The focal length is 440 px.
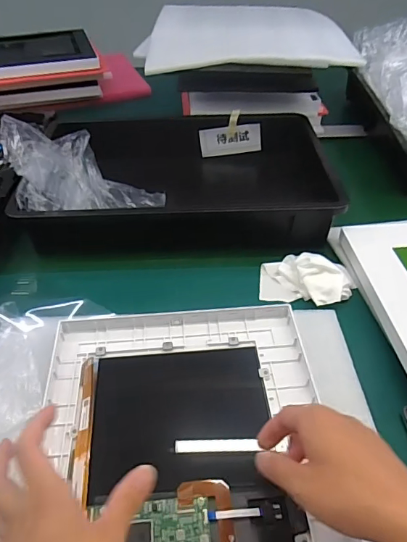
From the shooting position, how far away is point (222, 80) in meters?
0.72

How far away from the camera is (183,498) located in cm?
34.8

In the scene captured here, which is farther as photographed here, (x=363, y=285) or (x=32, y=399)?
(x=363, y=285)

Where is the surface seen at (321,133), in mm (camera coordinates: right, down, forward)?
(228, -264, 848)

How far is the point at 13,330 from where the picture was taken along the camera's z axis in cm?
47.8

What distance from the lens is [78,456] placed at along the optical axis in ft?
1.22

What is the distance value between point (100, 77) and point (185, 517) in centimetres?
85.8

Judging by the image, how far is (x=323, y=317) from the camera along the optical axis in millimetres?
500

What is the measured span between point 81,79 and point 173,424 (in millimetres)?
752

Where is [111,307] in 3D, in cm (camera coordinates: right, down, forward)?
(-13.4, 5.3, 63.9)

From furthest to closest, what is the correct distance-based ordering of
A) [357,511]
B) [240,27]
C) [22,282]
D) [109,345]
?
1. [240,27]
2. [22,282]
3. [109,345]
4. [357,511]

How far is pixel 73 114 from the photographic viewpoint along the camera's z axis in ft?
3.01

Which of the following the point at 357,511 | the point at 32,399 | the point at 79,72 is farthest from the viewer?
the point at 79,72

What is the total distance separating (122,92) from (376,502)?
0.93 m

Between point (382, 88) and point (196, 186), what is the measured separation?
365mm

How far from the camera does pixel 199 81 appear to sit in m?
0.73

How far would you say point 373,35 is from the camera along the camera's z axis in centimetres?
87.6

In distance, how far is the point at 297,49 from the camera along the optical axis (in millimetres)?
649

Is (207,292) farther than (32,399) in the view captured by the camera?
Yes

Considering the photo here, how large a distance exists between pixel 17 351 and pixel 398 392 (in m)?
0.39

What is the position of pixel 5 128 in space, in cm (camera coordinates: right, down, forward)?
(-27.2, -19.6, 60.2)

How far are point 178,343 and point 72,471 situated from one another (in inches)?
6.29

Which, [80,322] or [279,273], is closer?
[80,322]
